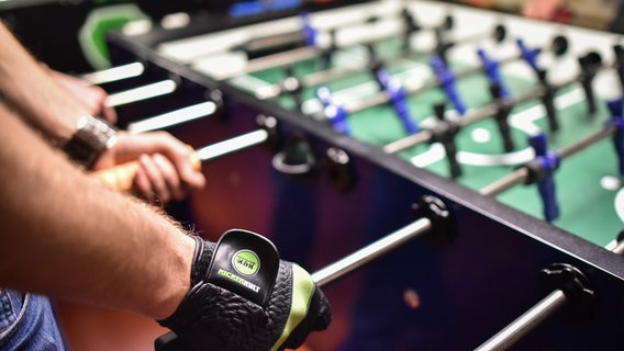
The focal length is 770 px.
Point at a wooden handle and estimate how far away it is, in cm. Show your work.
Pixel: (129, 173)
Edges: (92, 177), (200, 160)
Size in the image = √((200 − 92)² + (177 − 160)²) = 109 px
Physical size ≈ 13.5 cm
Distance from the camera = focal length × physical size / size in the image = 770 × 13.5 / 109 = 95.4 cm
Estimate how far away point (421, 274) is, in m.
0.954
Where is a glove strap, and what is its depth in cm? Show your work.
Pixel: (245, 265)
Edges: (221, 237), (269, 297)
Size in the image = √((269 − 221)² + (297 − 237)²) = 77 px
Physical size ≈ 7.6 cm
Distance from the camera = focal length × physical size / size in the image = 770 × 7.6 / 77 = 76.0 cm
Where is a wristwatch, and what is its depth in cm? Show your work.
Pixel: (90, 140)
Edges: (74, 159), (106, 122)
Size in the image = √((106 − 74)² + (159 − 122)²) = 49 px
Physical size ≈ 6.6 cm
Distance from the camera = focal length × physical size / size in the image = 770 × 6.6 / 49 = 103.7 cm
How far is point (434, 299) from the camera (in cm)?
95.2
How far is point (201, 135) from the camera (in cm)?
131.9
